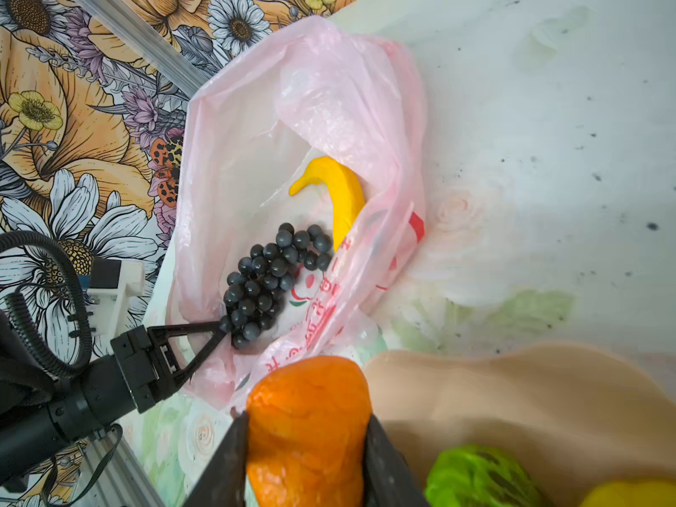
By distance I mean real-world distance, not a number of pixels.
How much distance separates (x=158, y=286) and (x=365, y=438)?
56.9 cm

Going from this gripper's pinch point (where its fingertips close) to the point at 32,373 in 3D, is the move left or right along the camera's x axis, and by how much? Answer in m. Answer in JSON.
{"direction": "left", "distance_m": 0.212}

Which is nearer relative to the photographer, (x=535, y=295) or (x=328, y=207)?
(x=535, y=295)

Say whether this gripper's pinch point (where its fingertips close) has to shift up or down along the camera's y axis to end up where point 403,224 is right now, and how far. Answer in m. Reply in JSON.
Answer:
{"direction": "up", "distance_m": 0.074}

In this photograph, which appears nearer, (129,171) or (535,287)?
(535,287)

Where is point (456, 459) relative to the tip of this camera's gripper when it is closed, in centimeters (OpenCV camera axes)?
(7.2, 4.4, 5.9)

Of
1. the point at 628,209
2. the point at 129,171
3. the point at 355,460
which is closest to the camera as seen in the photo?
the point at 355,460

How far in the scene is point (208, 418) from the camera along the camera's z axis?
334 mm

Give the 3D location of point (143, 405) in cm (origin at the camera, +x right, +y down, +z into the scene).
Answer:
(-16.9, 12.3, 22.2)

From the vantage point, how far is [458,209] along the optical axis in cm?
25.4

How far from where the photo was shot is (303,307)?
30.6cm

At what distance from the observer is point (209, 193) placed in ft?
0.971

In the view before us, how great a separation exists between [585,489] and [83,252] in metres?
0.703

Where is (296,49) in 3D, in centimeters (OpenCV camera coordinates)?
(-4.0, -17.5, 26.8)

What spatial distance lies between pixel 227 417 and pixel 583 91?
1.421ft

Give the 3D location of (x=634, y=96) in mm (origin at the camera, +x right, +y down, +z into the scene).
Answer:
(192, -96, 218)

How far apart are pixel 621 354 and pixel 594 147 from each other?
0.128 metres

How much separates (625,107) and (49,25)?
76.7cm

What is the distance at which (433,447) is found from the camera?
0.609 ft

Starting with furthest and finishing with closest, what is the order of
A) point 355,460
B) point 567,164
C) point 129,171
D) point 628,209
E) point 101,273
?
point 129,171, point 101,273, point 567,164, point 628,209, point 355,460

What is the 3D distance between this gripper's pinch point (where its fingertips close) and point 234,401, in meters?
0.211

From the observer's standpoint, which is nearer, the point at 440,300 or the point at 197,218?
the point at 440,300

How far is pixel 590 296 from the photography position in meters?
0.193

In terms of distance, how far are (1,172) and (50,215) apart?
82 mm

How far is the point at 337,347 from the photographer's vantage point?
0.890 ft

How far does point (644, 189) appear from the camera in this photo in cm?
19.8

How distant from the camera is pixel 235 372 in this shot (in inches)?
11.24
